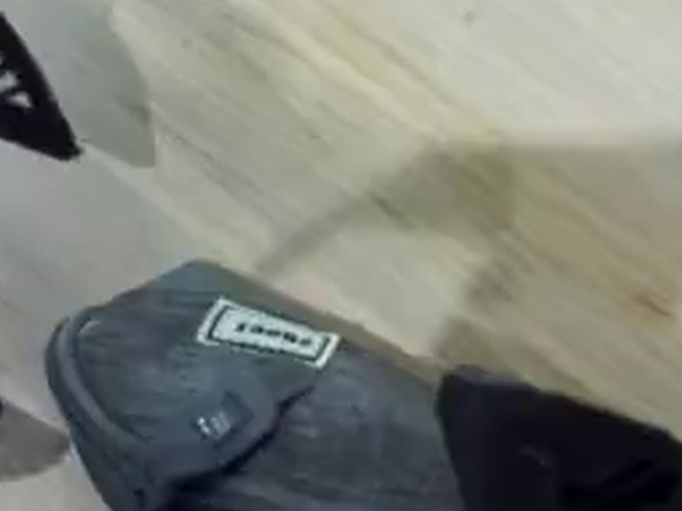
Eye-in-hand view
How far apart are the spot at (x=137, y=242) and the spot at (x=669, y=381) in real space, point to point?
16.9 centimetres
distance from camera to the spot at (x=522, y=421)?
16.6 centimetres
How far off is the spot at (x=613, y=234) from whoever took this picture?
30.1 centimetres
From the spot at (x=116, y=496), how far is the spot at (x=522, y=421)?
11.8 centimetres
